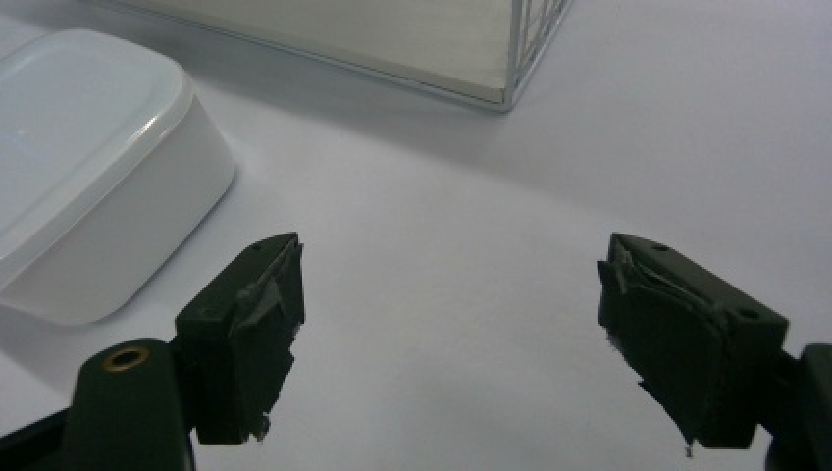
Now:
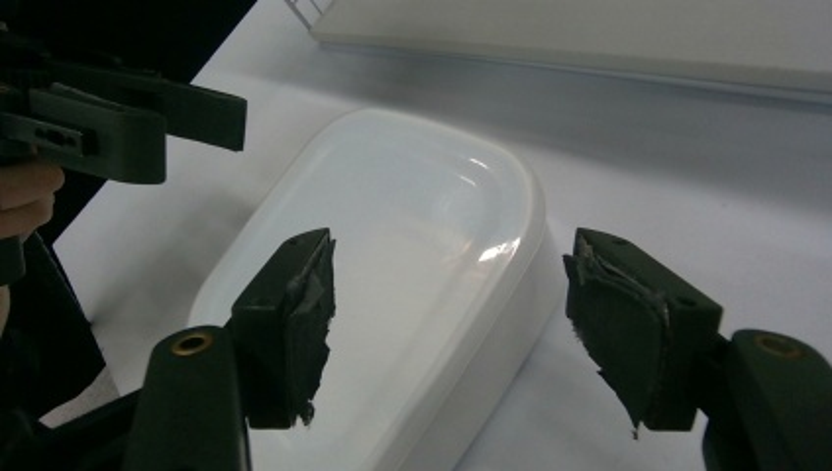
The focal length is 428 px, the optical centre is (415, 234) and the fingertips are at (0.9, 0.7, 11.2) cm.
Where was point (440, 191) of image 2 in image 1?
[115, 84]
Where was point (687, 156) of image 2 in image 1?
[331, 107]
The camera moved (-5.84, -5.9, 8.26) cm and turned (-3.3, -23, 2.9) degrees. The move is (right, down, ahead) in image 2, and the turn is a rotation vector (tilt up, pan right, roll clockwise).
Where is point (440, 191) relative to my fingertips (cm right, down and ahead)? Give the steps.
In image 1: (115, 84)
Lens distortion: small
Without the rotation = (115, 84) rotated by (3.3, 23, -2.9) degrees = (314, 93)
Disparity in x = 314 - 440 = -126 px
Pixels from centre = 314 - 415 = -101 px
Depth = (focal length * move right - pixels from centre * move ahead) / disparity = (428 * (-5.84) - (-101) * 8.26) / (-126) = (-2499.52 - (-834.26)) / (-126) = -1665.26 / (-126) = 13.2 cm
Right of the camera = (x - centre x) * depth / focal length = (440 - 415) * 13.2 / 428 = 0.8 cm
Down from the camera = (y - centre y) * depth / focal length = (191 - 234) * 13.2 / 428 = -1.3 cm
From the fingertips = (right, down, depth) - fingertips = (0.8, -1.3, 13.2) - (0.9, 0.7, 11.2) = (-0.1, -2.0, 2.0) cm
Would the fingertips close on that exact spot? no
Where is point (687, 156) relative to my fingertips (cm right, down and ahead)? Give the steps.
In image 1: (331, 107)
Lens distortion: small
Without the rotation = (331, 107) rotated by (3.3, 23, -2.9) degrees = (498, 80)
Disparity in x = 498 - 687 = -189 px
Pixels from centre = 498 - 415 = 83 px
Depth = (focal length * move right - pixels from centre * move ahead) / disparity = (428 * (-5.84) - 83 * 8.26) / (-189) = (-2499.52 - 685.58) / (-189) = -3185.1 / (-189) = 16.9 cm
Right of the camera: about 10.9 cm
Down from the camera: about -3.2 cm
From the fingertips = (right, down, depth) - fingertips = (10.9, -3.2, 16.9) - (0.9, 0.7, 11.2) = (10.0, -3.9, 5.7) cm
Would the fingertips close on that exact spot? no
